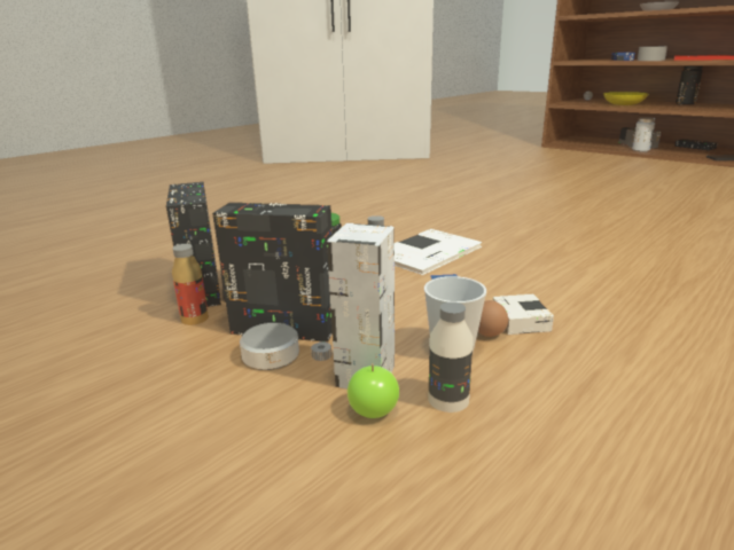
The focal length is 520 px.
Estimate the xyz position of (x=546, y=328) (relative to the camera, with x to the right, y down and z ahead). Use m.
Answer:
(0.285, 0.085, 0.824)

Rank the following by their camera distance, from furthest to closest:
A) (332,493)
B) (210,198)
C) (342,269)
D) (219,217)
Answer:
(210,198)
(219,217)
(342,269)
(332,493)

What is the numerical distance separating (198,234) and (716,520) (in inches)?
31.18

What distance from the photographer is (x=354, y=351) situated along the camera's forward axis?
67.2 cm

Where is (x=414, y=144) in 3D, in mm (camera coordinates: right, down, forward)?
(194, -532, 2121)

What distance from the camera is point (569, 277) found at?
40.05 inches

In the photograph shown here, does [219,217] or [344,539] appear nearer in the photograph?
[344,539]

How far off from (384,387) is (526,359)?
25.4 cm

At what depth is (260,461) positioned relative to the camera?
0.582 meters

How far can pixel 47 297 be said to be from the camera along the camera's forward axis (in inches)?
39.11

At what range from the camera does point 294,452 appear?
23.37 inches

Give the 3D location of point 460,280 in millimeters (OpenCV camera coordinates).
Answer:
(140, 8, 776)

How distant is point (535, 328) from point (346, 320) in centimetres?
33.6

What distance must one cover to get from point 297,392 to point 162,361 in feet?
0.750

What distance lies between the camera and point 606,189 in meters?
1.623

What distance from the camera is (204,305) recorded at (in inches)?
34.74

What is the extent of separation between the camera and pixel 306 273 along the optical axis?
0.773 metres

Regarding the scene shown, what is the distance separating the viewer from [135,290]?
101.2cm

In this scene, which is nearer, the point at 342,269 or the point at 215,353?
the point at 342,269

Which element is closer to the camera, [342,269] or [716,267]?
[342,269]

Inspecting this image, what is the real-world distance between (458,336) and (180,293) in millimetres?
481

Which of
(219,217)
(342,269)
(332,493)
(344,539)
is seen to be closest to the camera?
(344,539)

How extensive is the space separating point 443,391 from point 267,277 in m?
0.318
